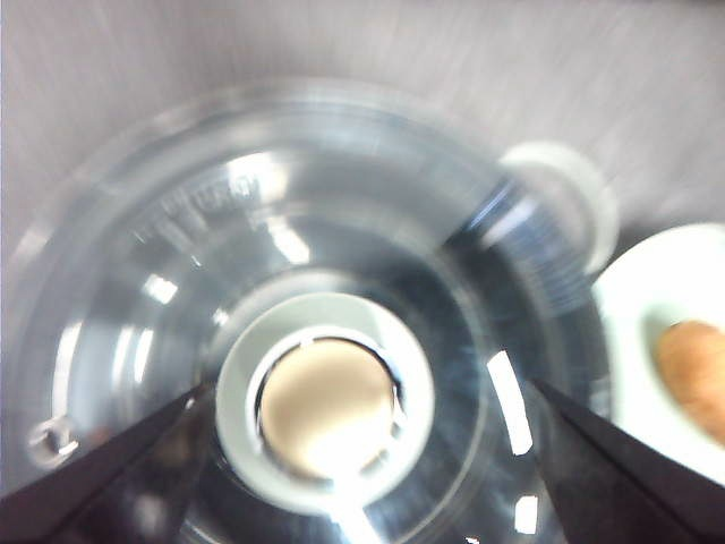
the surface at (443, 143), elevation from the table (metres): 0.143
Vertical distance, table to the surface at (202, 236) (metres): 0.085
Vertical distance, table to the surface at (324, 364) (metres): 0.198
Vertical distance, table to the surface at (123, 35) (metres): 0.000
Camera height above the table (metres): 0.349
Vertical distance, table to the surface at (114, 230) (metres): 0.132
